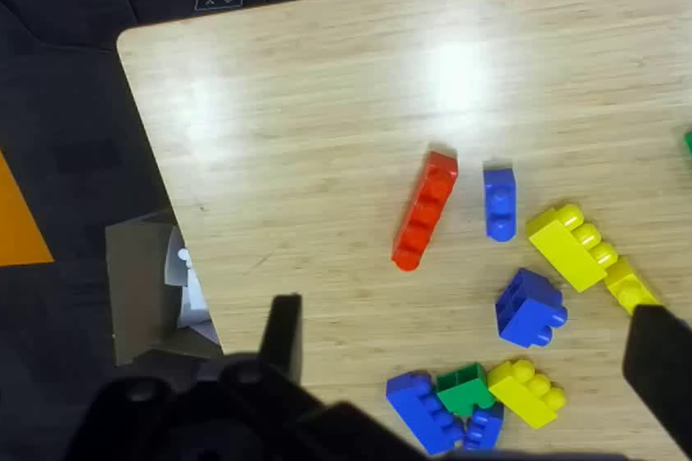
The length of the yellow block seen at (522, 389) is what?
105 mm
Along the viewing direction, how far away is the yellow block seen at (522, 389)?
787 mm
depth of the small green block seen at (464, 393)
803 mm
the depth at the chunky blue brick seen at (530, 311)?
675 mm
How much is the width of the small green block seen at (464, 393)?
64 mm
Hey, how wide's the yellow block seen at (522, 389)?
64 mm
Is the chunky blue brick seen at (530, 311) more than 50 mm in width?
yes
